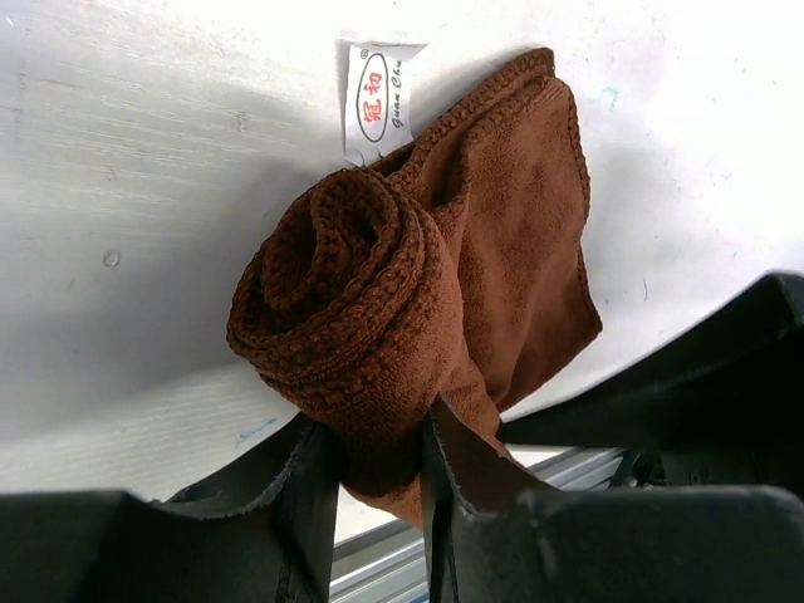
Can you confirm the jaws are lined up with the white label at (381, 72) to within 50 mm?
no
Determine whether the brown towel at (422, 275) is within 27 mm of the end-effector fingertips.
no
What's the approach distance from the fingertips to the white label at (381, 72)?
0.061 m
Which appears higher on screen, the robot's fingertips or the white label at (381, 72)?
the white label at (381, 72)
